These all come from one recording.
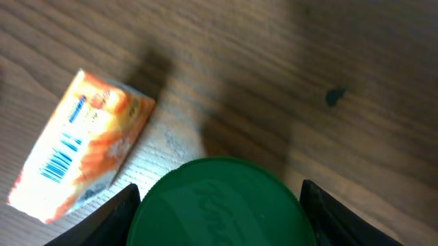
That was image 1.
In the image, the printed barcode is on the left.
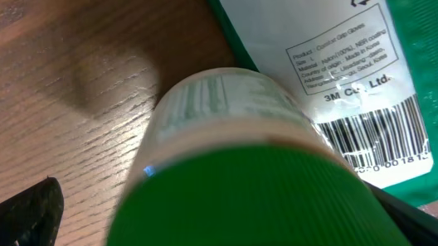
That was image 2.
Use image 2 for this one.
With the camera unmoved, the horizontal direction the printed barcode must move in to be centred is left.
